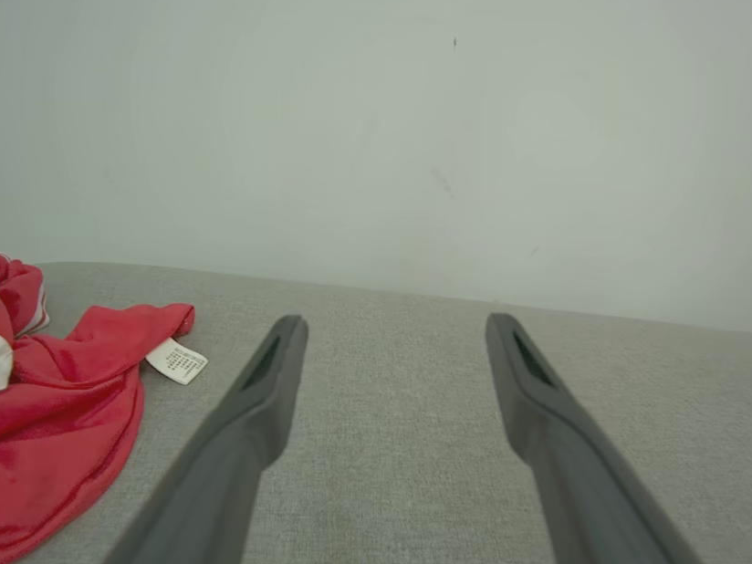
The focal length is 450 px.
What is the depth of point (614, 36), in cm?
54.2
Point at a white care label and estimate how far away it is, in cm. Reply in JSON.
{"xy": [176, 360], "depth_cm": 27.7}
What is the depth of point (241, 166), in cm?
56.8
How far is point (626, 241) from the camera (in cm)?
66.5
